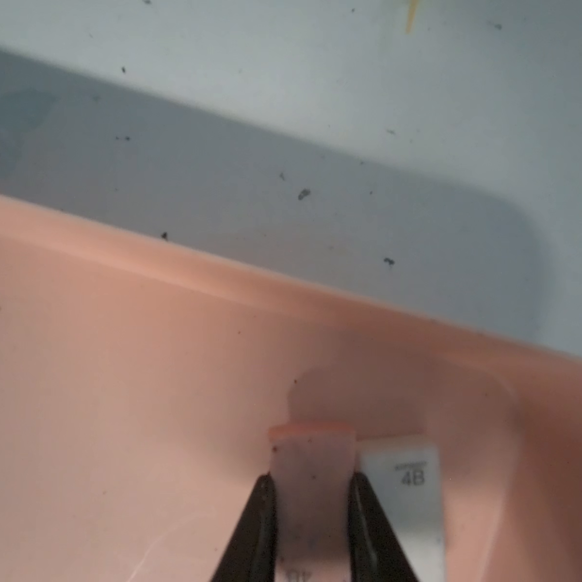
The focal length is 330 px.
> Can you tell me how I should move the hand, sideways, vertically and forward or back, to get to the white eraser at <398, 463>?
2.7 centimeters to the right; 0.5 centimeters up; 0.3 centimeters forward
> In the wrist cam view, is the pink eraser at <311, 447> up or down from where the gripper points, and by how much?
1.4 centimeters up
